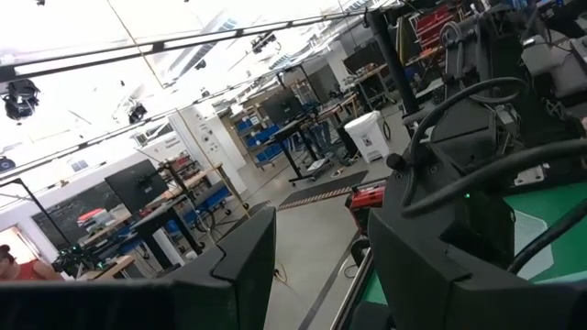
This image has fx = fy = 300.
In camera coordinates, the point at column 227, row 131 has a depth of 5.59 metres.
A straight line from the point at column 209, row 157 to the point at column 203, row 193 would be 1.32 metres long.
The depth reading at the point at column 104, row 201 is 4.56 metres.
